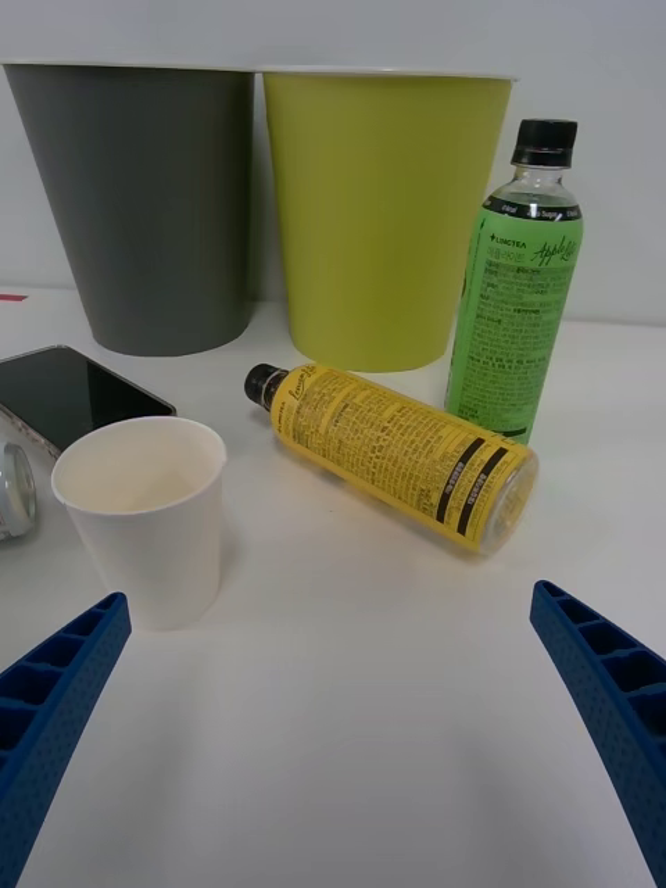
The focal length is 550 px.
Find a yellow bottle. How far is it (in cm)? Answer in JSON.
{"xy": [396, 451], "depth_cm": 30.0}
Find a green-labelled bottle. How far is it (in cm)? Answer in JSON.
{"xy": [516, 304], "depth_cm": 31.5}
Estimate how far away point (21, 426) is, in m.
0.35
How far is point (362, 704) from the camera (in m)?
0.23
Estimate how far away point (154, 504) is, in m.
0.28
